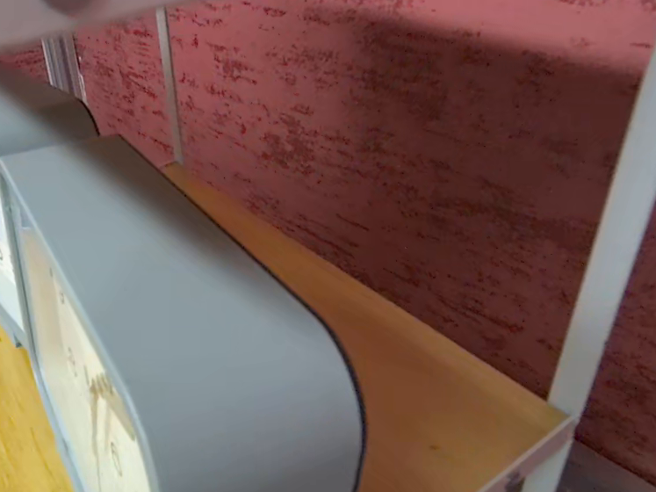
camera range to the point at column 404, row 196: 49.7 cm
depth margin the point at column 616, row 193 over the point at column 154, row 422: 11.9 cm
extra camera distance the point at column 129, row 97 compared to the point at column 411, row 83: 27.8 cm
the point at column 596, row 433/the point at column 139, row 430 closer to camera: the point at column 139, row 430
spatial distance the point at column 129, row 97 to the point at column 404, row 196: 41.7 cm
